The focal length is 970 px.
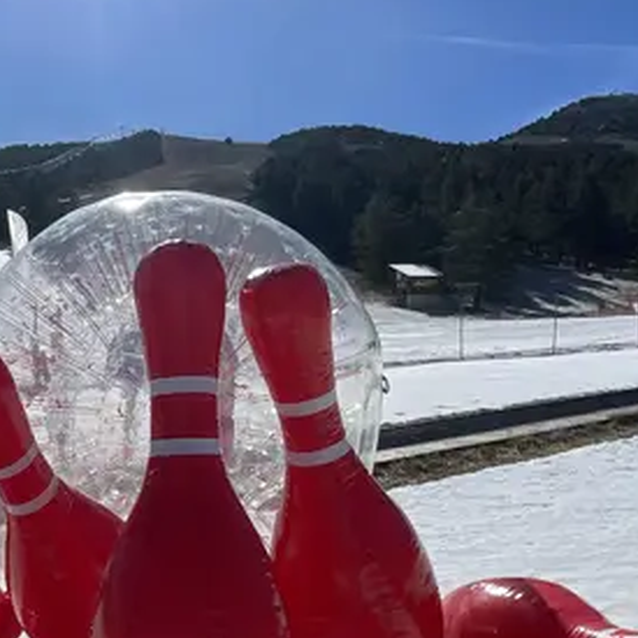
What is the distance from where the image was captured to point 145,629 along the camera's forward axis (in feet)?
6.12

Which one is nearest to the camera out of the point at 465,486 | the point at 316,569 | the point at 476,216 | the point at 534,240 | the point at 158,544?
the point at 158,544

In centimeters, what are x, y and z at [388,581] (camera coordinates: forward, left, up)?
(244, -17, -65)

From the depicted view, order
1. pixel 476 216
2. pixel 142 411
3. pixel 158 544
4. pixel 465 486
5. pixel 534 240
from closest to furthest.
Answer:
pixel 158 544 → pixel 142 411 → pixel 465 486 → pixel 476 216 → pixel 534 240

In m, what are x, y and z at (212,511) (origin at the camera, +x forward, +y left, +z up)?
(2.00, 0.22, -0.40)

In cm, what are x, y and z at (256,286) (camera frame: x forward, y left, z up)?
(236, 16, 8)

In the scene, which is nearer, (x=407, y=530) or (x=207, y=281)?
(x=207, y=281)

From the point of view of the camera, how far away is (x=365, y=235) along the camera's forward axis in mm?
53205

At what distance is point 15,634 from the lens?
3030 millimetres

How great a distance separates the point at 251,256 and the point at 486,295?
155ft

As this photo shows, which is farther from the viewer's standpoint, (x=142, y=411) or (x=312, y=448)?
(x=142, y=411)

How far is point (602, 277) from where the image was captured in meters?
59.1

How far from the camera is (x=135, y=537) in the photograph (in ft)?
6.49

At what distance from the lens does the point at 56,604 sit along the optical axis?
2544 millimetres

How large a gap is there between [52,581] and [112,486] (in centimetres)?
49

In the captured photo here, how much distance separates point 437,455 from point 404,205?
53.5m

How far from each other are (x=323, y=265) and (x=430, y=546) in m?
2.49

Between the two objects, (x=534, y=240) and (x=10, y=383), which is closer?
(x=10, y=383)

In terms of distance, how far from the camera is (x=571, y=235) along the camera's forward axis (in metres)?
66.3

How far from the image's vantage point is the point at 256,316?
92.5 inches

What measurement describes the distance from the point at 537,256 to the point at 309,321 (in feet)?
206

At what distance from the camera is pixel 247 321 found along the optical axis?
7.81 ft

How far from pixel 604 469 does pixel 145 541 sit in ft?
19.4
